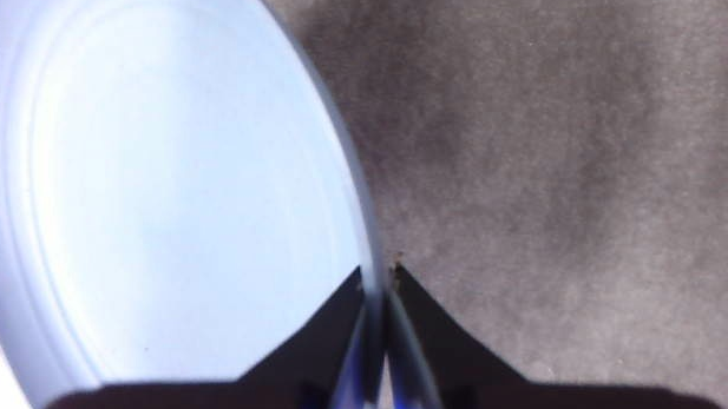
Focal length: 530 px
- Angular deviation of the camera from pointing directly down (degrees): 34
